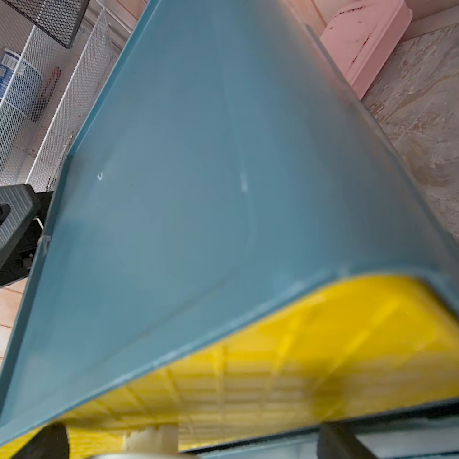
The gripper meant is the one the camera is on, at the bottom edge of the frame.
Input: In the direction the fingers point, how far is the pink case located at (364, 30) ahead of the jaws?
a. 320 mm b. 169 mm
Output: a
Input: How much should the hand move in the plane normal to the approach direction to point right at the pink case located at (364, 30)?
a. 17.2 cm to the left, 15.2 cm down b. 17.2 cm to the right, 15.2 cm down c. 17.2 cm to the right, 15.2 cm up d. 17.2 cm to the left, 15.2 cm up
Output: c
